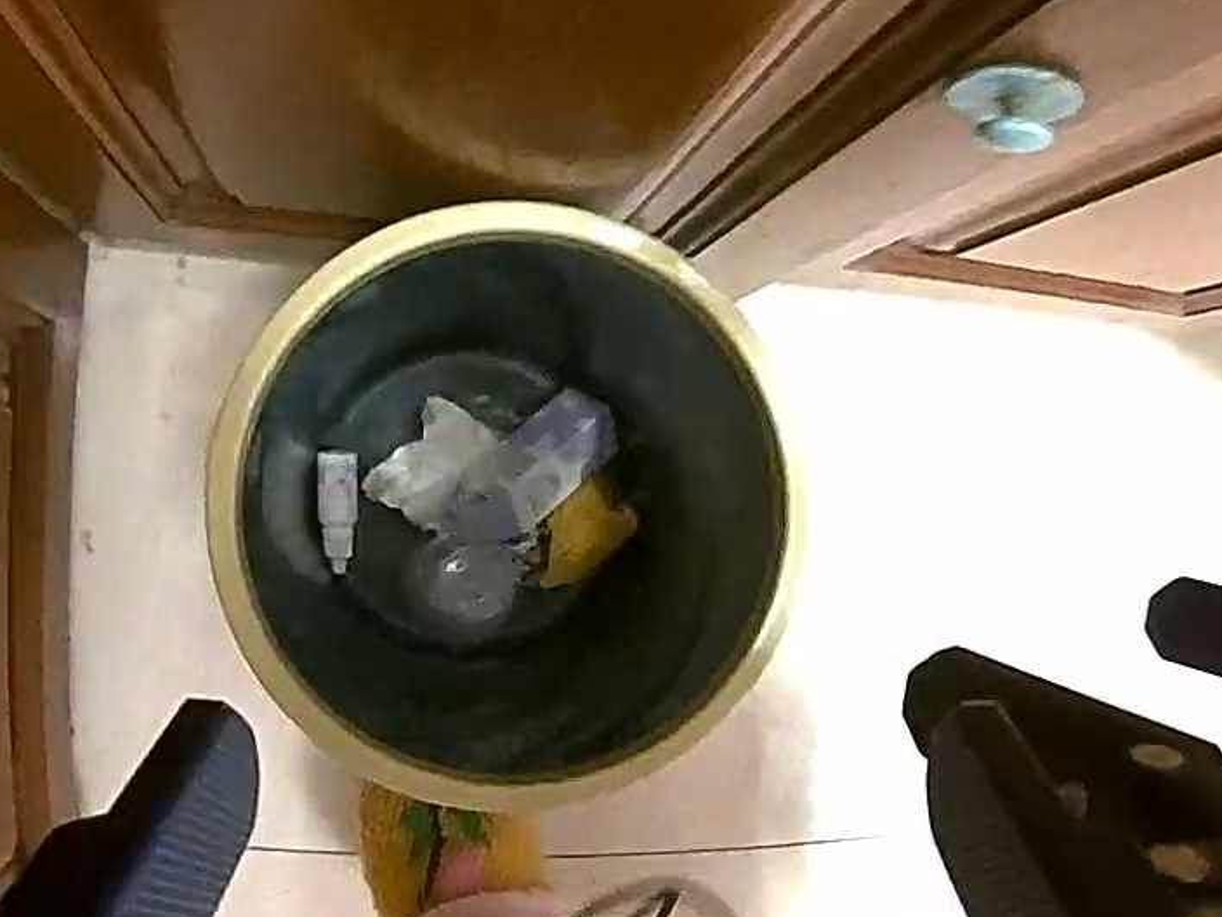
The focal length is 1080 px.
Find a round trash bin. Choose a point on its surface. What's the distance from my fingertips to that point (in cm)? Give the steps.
Where the fingertips would meet: pixel (598, 714), depth: about 13.1 cm
Round trash bin: pixel (551, 695), depth: about 53.2 cm
Ahead = object depth - fingertip depth = 53.2 - 13.1 = 40.1 cm
Right of the fingertips: about -2.5 cm
Down from the fingertips: about 9.7 cm
Straight-line distance = sqrt(ahead^2 + right^2 + down^2) = sqrt(40.1^2 + (-2.5)^2 + 9.7^2) = 41.3 cm
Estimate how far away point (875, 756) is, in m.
0.70
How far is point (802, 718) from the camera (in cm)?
69.3
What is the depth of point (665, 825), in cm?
66.7
